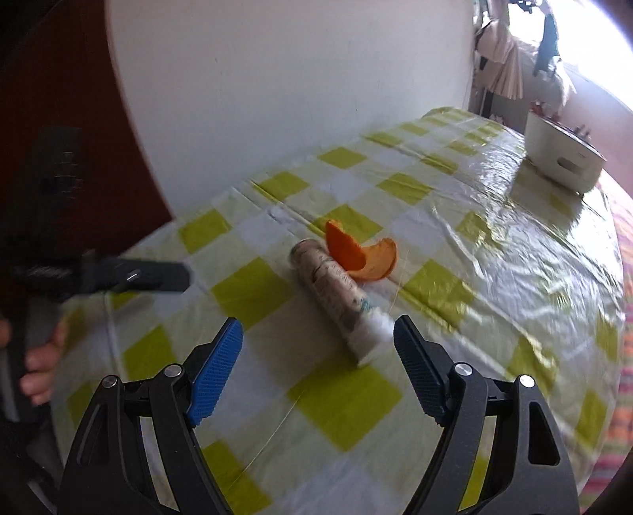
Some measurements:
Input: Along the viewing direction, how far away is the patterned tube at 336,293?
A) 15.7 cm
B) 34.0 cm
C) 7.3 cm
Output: A
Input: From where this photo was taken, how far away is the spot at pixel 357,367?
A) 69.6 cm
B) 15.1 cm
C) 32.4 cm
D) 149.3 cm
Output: B
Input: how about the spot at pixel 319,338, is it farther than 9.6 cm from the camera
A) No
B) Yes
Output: B
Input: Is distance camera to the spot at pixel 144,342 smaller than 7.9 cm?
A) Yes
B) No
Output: B
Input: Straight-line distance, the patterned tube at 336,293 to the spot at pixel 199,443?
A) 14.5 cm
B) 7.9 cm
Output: A
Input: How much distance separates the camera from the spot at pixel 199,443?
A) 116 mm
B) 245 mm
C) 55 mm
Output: A
